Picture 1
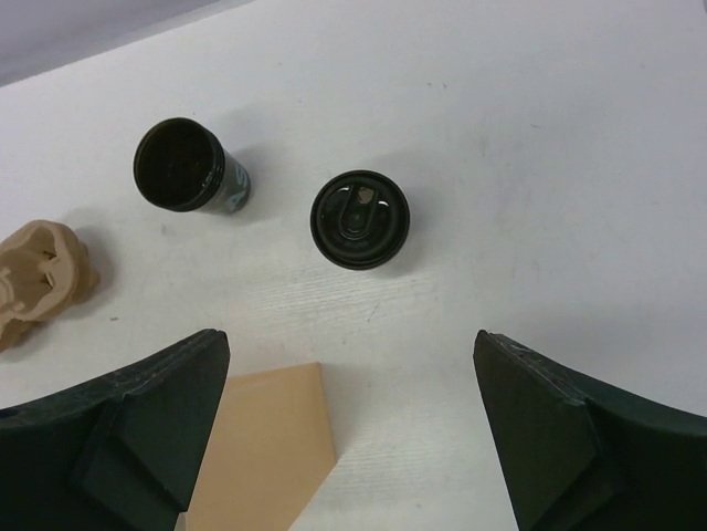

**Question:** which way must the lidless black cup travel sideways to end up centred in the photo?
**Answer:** right

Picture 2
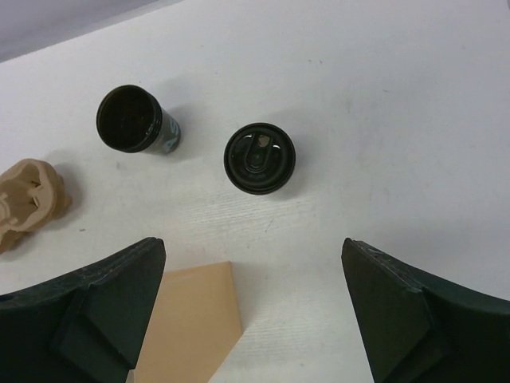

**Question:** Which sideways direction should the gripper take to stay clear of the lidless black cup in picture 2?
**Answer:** right

